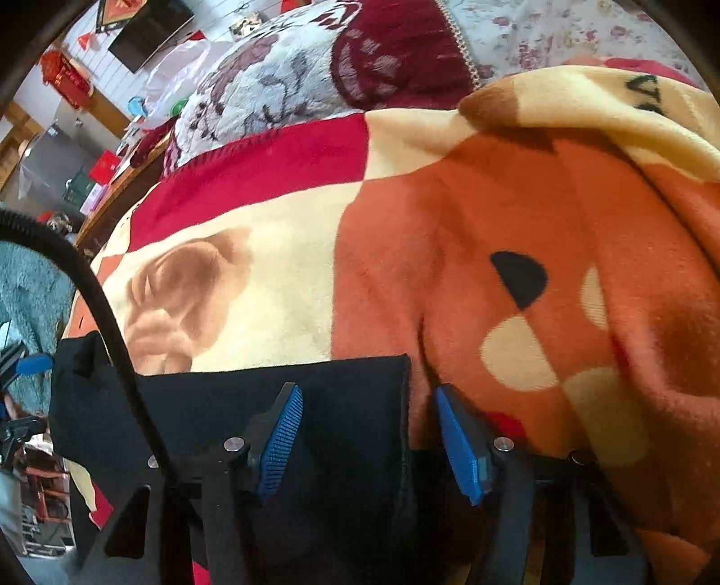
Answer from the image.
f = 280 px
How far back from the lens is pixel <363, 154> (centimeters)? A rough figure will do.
19 centimeters.
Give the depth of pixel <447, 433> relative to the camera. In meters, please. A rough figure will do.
0.09 meters.
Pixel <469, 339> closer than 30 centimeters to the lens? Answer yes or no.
Yes.
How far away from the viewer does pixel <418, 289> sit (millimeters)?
133 millimeters.
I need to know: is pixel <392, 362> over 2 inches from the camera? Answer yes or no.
Yes.
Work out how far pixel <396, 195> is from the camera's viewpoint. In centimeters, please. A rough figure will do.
16 centimeters.
